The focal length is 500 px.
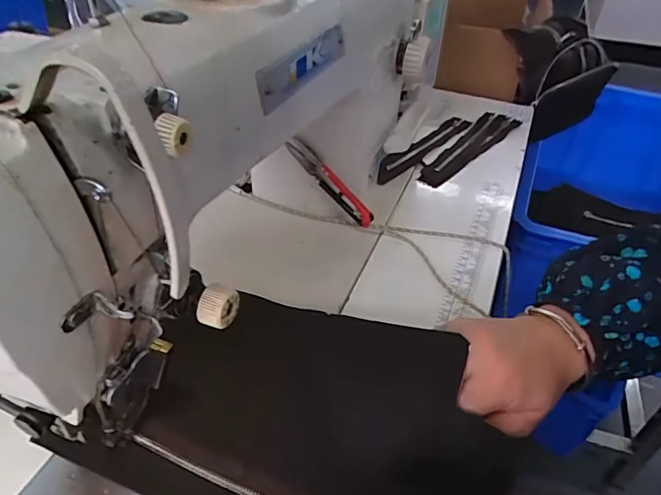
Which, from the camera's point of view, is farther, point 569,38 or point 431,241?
point 569,38

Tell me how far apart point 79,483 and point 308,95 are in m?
0.27

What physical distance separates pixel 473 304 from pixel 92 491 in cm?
29.5

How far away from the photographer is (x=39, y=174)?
16.3 cm

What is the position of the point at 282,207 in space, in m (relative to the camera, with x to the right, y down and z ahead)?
(-0.048, -0.040, 0.492)

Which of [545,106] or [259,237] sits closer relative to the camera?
[259,237]

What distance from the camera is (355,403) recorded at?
30.9 centimetres

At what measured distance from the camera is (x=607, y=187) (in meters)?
1.04

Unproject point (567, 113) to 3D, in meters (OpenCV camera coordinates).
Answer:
(0.342, -0.194, 0.715)

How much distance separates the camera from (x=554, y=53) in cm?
65.7

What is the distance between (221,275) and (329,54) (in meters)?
0.23

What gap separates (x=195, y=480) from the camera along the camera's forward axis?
0.964 feet

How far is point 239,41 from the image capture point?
245mm

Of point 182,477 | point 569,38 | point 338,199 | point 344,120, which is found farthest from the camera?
point 569,38

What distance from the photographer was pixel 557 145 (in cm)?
96.4

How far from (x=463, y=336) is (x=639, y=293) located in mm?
139

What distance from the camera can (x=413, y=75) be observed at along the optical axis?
1.489ft

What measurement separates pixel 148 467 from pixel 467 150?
473 millimetres

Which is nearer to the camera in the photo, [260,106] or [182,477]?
[260,106]

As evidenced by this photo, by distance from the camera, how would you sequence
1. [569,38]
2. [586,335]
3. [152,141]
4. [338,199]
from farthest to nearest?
[569,38] > [338,199] > [586,335] > [152,141]

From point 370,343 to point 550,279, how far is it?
15.2 centimetres

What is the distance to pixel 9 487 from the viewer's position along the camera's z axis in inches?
11.41

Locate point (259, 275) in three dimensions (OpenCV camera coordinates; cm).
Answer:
(-6.6, 2.6, 45.9)
